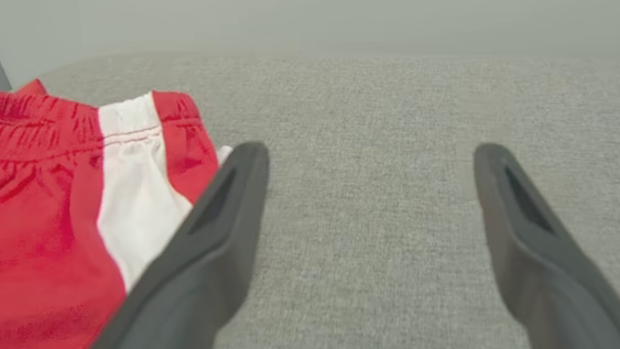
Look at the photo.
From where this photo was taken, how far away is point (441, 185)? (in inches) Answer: About 9.5in
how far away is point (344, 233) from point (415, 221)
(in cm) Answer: About 3.0cm
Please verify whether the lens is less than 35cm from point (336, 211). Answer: Yes
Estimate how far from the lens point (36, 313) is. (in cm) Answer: About 17.2cm
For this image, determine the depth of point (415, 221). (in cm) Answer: About 22.5cm
